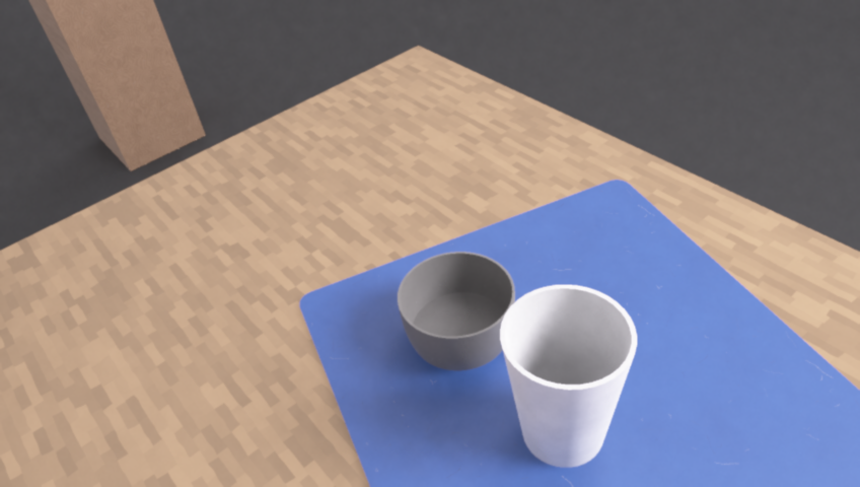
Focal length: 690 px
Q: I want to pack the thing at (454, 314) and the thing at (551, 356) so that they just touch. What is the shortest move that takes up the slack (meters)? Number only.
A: 0.043
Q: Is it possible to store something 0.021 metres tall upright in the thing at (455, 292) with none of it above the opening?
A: yes
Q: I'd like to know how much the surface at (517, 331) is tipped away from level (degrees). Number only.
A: 83
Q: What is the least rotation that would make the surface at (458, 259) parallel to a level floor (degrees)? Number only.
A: 89
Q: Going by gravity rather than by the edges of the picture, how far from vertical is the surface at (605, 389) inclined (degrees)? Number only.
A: 6
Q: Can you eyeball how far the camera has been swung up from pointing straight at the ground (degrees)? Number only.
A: 48
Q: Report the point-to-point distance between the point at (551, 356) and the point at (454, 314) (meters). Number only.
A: 0.121
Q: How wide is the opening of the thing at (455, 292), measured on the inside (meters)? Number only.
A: 0.092
